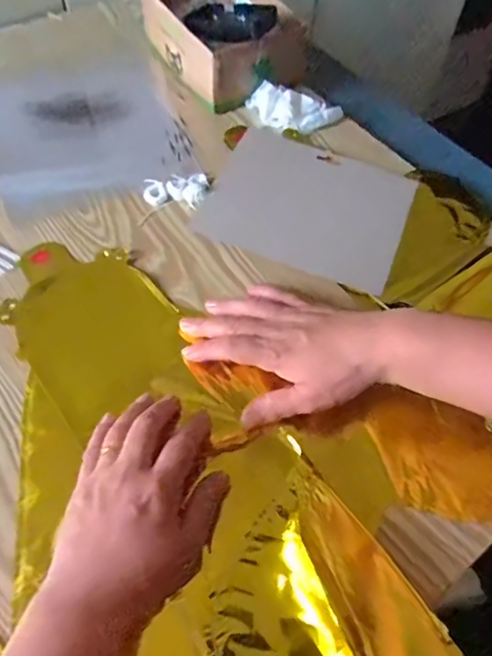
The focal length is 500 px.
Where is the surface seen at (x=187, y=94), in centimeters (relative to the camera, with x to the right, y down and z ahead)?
(-7.1, -28.6, 61.7)

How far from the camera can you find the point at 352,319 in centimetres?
36.6

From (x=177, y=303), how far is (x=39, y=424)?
14.8cm

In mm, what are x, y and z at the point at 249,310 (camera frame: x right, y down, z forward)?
(3, -14, 411)

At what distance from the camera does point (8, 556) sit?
32.0 centimetres

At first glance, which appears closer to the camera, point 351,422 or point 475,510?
point 475,510

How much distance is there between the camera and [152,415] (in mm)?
343

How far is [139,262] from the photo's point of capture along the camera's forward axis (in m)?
0.462

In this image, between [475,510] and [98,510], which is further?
[475,510]

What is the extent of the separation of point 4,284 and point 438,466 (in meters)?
0.392

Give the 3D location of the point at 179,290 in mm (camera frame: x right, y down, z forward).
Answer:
(-60, -34, 445)

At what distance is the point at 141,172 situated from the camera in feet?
1.739

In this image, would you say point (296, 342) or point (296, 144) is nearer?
point (296, 342)

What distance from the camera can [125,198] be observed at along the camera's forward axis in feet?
1.659

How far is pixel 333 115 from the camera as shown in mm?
581

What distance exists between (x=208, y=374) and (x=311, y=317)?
3.72 inches

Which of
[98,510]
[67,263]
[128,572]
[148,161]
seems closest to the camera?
[128,572]

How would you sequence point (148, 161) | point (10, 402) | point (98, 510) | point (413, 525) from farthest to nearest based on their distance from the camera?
1. point (148, 161)
2. point (10, 402)
3. point (413, 525)
4. point (98, 510)

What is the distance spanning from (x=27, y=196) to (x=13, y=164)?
0.171ft

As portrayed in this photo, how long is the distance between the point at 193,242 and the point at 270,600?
1.024 ft

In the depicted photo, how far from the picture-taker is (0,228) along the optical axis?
0.477 meters

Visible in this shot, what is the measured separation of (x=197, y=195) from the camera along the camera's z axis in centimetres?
50.5

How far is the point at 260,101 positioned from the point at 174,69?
124 mm
